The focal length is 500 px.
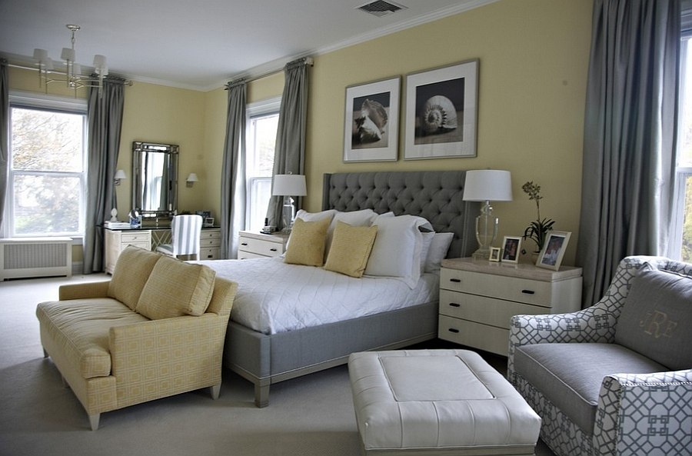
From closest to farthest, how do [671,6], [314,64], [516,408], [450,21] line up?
[516,408] < [671,6] < [450,21] < [314,64]

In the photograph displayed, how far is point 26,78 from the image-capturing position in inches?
246

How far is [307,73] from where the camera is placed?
548 centimetres

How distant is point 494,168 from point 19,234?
587 centimetres

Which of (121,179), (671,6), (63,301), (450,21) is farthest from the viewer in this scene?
(121,179)

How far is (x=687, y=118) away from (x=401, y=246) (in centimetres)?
190

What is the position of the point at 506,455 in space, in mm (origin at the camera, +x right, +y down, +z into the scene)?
(578, 821, 1802)

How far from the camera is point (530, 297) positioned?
3.06m

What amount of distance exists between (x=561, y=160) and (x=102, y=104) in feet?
19.2

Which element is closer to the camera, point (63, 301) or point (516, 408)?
point (516, 408)

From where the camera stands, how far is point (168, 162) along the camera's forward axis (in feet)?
24.2

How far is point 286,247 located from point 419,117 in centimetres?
164

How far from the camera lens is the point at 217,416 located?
2.61 meters

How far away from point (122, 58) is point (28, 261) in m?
2.73

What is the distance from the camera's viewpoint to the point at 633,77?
2.96m

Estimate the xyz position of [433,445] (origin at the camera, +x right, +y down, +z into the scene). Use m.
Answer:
(0.31, 0.77, 1.77)

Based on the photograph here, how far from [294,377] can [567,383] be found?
164cm

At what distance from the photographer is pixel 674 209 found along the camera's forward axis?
2.97 metres

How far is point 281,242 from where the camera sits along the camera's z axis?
4992mm

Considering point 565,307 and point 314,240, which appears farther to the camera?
point 314,240

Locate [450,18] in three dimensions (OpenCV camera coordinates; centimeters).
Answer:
(87, -173, 412)

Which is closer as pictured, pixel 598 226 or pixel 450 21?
pixel 598 226

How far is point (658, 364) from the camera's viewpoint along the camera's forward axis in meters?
2.10
